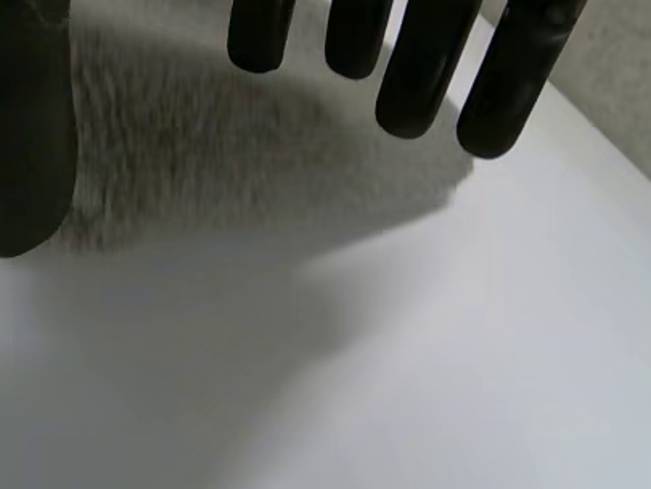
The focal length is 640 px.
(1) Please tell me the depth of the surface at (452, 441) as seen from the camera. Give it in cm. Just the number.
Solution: 22.9
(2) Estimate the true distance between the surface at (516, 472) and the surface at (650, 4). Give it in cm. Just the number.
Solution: 51.1
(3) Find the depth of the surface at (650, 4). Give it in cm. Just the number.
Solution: 58.4
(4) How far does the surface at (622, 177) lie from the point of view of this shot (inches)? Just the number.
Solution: 22.1
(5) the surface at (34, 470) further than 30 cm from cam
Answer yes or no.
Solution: no
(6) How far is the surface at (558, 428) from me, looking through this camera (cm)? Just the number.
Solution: 26.6
